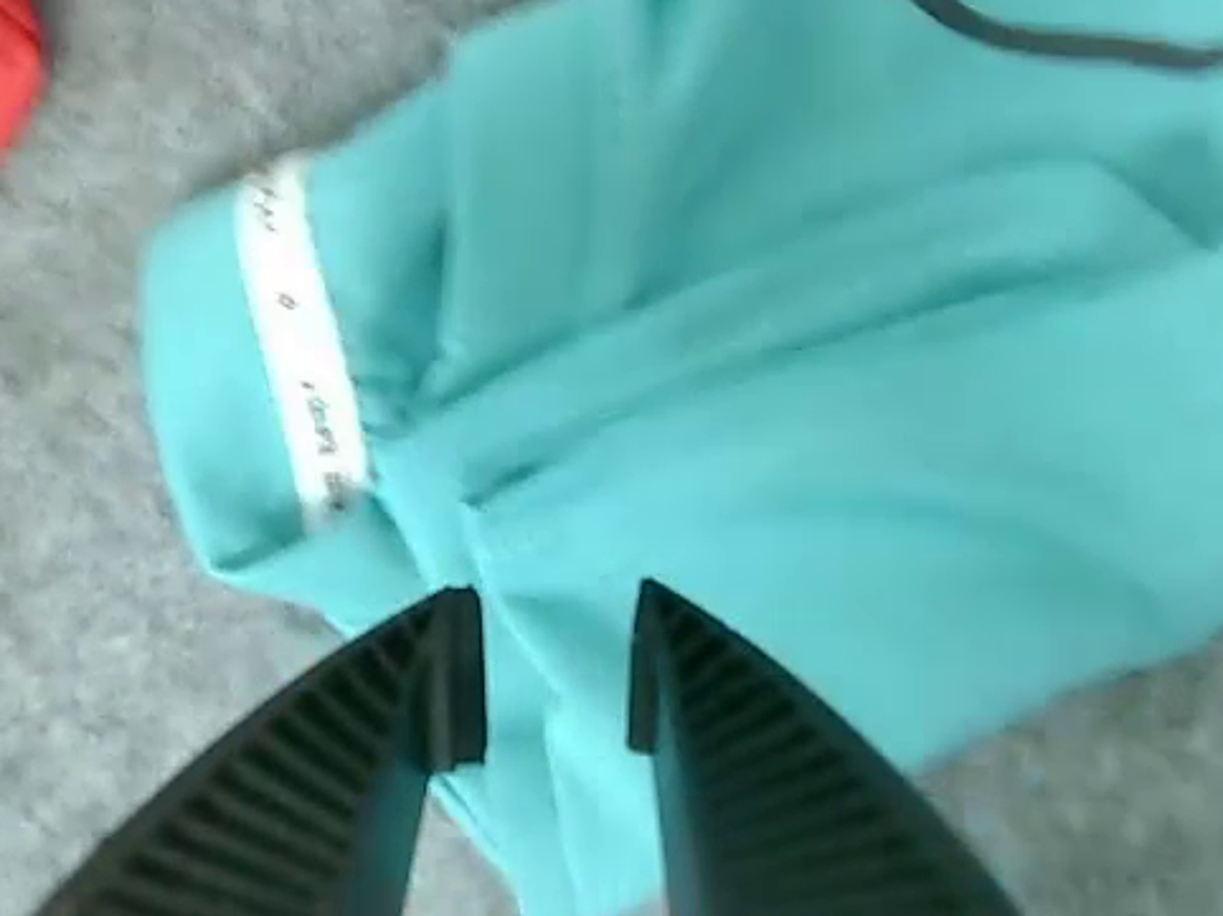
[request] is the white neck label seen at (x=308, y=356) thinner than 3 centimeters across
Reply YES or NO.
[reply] YES
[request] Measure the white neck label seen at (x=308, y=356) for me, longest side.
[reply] Approx. 5.1 centimeters
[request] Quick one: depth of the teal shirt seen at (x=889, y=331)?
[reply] Approx. 16.2 centimeters
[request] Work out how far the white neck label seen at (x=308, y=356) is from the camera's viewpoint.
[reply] Approx. 16.7 centimeters
